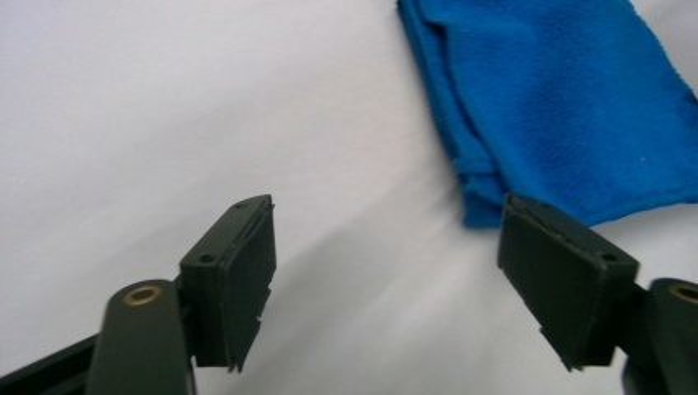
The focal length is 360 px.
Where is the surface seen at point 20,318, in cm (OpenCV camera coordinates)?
(-10.6, 3.9, 11.4)

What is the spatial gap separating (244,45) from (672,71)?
0.732 ft

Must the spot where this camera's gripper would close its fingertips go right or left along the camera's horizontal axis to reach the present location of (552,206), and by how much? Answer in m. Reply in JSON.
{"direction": "right", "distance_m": 0.043}

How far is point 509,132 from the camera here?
6.45 inches

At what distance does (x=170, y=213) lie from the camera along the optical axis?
13.6cm

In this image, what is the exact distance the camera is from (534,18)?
192 mm

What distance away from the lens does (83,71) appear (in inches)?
6.30

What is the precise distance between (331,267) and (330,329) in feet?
0.073

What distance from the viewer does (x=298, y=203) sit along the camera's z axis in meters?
0.145

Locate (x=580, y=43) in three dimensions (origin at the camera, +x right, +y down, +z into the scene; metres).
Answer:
(0.119, -0.080, 0.183)

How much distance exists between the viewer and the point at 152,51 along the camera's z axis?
0.170m

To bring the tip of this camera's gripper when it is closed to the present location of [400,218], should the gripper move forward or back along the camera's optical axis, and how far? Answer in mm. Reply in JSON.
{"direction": "forward", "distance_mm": 34}

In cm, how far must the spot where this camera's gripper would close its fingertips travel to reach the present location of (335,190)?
4.1

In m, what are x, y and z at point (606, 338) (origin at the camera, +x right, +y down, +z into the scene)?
(0.051, 0.028, 0.070)

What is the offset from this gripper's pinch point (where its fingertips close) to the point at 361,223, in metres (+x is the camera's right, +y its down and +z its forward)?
(-0.005, 0.003, 0.031)

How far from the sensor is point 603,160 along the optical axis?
16.0cm

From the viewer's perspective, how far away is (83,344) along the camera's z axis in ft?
0.202

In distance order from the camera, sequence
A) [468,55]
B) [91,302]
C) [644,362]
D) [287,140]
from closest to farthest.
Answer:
[644,362] < [91,302] < [287,140] < [468,55]

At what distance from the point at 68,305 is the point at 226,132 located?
0.277 feet

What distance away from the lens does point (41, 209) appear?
0.428ft

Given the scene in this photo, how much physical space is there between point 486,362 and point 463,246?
0.044 metres

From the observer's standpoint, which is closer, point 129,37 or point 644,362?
point 644,362

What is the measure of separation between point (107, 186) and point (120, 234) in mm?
22

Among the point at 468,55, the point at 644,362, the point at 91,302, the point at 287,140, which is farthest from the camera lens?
the point at 468,55

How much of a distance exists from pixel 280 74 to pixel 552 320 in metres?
0.151

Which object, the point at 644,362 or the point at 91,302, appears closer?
the point at 644,362
